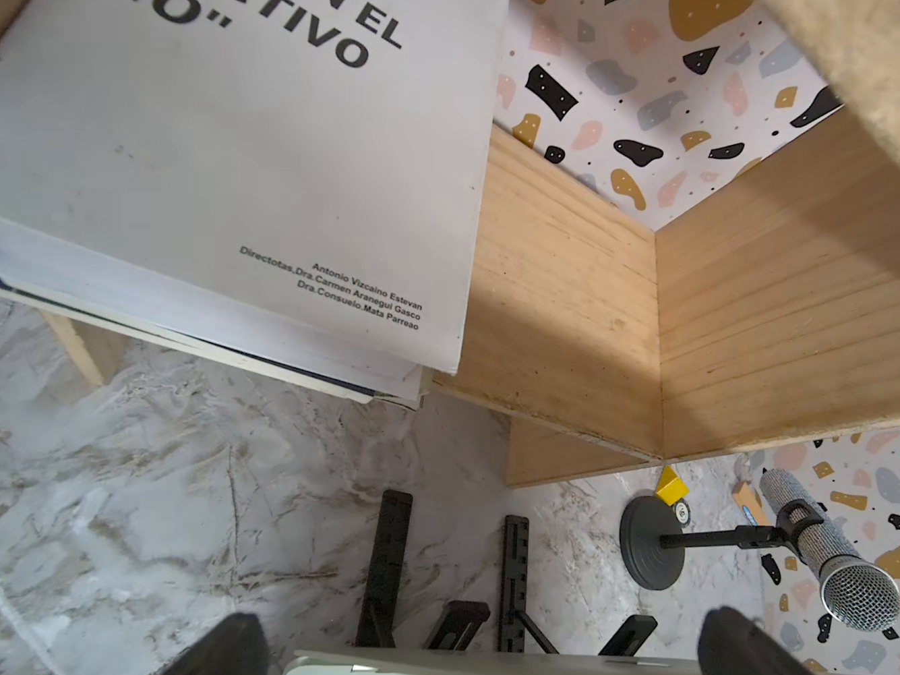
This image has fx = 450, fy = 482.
[request] How much space is there between your fingertips and the black stand at column 385, row 564 (centimeters)?
[reply] 35.0 cm.
